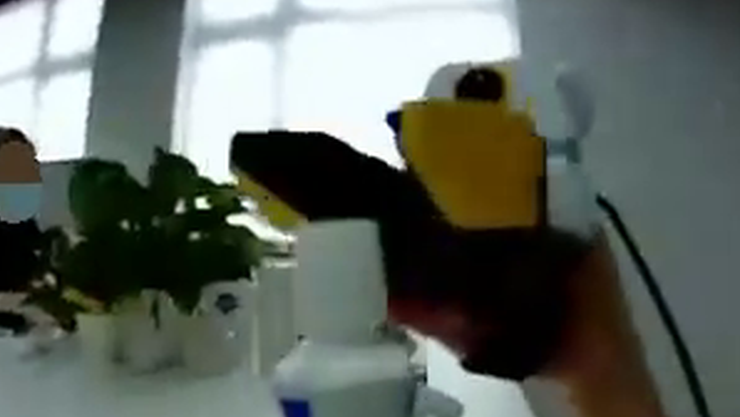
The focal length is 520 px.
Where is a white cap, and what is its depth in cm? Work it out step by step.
Position in the image: (338, 286)
Opposite edges: (340, 222), (340, 341)
Span in the image = 341 - 222 = 119 px
Real span ~ 1.9 cm
Distance from the camera = focal length * real span / span in the image = 520 * 1.9 / 119 = 8.3 cm
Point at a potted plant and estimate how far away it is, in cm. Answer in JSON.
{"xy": [157, 256], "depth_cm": 80.0}
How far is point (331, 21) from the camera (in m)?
2.496
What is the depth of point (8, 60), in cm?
289.4
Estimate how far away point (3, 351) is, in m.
0.771
